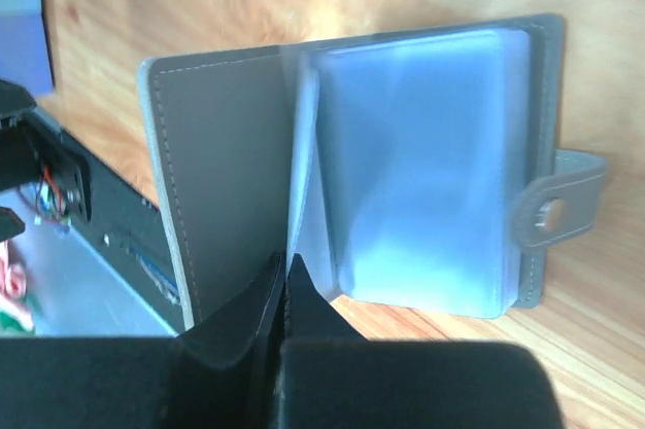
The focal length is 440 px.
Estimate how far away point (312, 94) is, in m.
0.144
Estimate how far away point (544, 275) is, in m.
0.162
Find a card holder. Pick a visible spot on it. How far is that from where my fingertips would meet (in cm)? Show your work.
Where the fingertips would meet: at (286, 262), depth ≈ 14.9 cm
Card holder: at (267, 119), depth ≈ 14.0 cm
Ahead = object depth − fingertip depth = 14.0 − 14.9 = -0.9 cm
Right of the fingertips ≈ -0.6 cm
Down from the fingertips ≈ -4.6 cm
Straight-line distance = √(ahead² + right² + down²) = √((-0.9)² + (-0.6)² + (-4.6)²) = 4.7 cm
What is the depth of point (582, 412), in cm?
17.1
